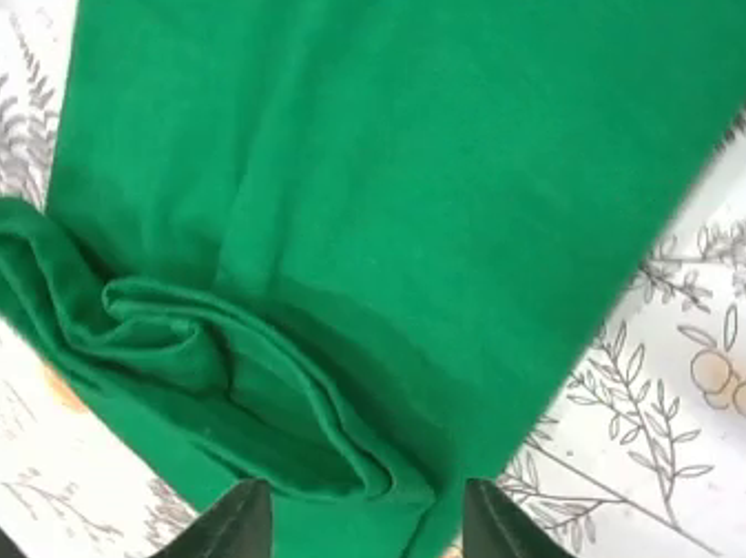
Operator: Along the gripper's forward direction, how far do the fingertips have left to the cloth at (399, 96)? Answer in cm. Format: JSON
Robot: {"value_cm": 11.0}
